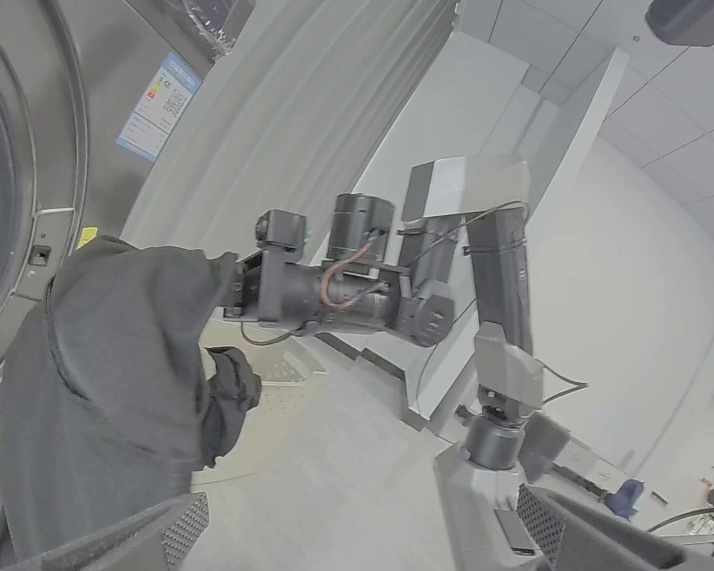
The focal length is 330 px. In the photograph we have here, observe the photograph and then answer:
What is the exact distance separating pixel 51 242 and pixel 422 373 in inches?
79.07

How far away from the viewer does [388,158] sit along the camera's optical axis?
2.617 meters

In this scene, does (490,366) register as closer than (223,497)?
Yes

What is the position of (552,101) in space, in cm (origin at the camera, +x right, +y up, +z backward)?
(181.2, 177.1, -268.9)

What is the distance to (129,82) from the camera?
0.854 ft

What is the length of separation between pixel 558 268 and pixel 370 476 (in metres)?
2.235

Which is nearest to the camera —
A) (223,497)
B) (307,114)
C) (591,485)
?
(223,497)

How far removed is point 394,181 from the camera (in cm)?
262.5

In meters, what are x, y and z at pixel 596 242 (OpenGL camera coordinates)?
(1.994, 0.408, -2.435)

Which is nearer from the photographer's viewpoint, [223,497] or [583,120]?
[223,497]

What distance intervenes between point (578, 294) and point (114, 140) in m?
2.984

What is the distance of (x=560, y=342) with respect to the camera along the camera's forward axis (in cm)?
244.4

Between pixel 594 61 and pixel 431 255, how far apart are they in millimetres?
2923

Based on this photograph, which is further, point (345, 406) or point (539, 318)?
point (539, 318)

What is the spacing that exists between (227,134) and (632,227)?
315.9 cm

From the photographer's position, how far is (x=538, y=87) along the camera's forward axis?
2.628 metres

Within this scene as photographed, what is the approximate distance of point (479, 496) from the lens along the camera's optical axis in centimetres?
37.8

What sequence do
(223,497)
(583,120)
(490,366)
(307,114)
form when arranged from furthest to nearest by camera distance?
(583,120) → (307,114) → (223,497) → (490,366)

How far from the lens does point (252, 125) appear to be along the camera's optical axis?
1116 millimetres

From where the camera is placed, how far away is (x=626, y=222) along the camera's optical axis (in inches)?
95.64

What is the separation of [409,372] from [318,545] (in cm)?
194.2

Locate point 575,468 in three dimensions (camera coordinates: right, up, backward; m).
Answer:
(2.002, -1.603, -2.403)

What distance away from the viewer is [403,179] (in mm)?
2619
